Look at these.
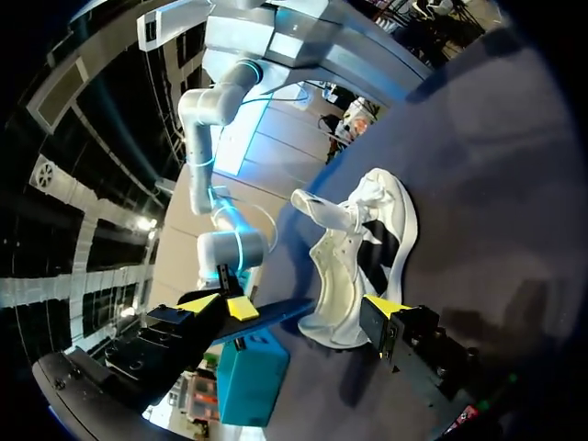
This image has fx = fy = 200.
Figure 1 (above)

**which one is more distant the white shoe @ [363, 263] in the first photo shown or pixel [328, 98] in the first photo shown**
Pixel [328, 98] in the first photo shown

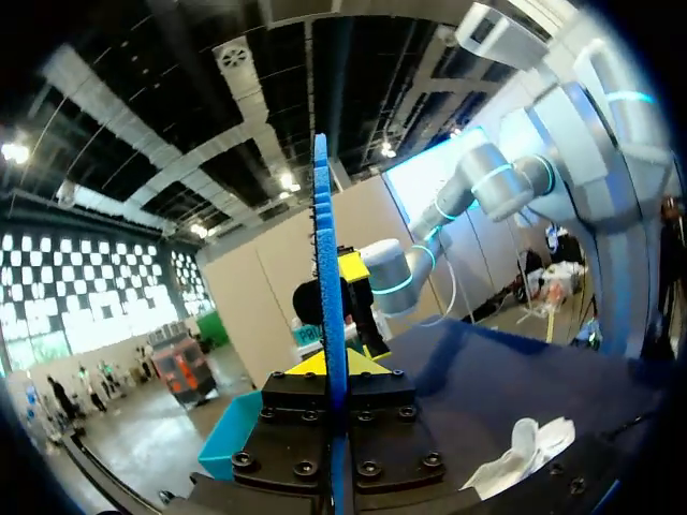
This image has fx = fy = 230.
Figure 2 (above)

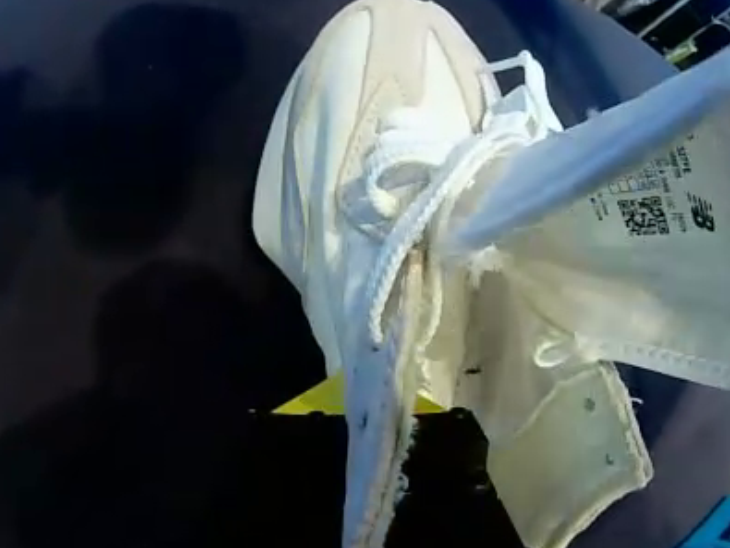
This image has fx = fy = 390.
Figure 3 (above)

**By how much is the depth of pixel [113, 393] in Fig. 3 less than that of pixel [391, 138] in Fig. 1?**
218 mm

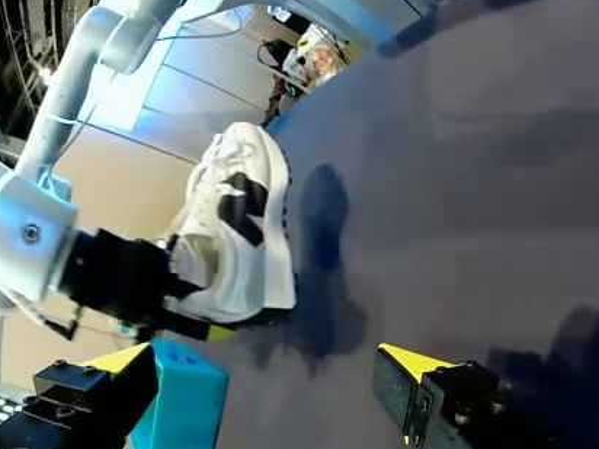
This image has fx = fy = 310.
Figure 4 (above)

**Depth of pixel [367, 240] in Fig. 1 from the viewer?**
233 mm

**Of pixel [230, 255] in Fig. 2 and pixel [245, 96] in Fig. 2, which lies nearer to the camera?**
Pixel [230, 255] in Fig. 2

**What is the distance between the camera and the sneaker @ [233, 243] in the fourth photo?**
320 mm

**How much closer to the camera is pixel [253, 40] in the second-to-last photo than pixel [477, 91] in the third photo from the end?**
4231 mm

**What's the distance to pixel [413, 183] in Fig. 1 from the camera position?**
269 mm

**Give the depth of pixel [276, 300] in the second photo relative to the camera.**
2405 mm

